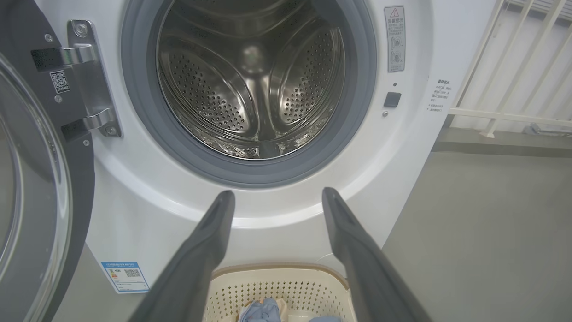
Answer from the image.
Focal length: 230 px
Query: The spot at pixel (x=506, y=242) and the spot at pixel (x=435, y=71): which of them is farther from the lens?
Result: spot at pixel (x=506, y=242)
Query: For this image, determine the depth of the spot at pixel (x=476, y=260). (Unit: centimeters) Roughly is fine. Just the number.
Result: 69
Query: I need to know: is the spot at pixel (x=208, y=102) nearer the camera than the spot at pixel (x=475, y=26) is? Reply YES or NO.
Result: NO
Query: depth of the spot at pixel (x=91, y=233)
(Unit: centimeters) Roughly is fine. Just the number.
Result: 37
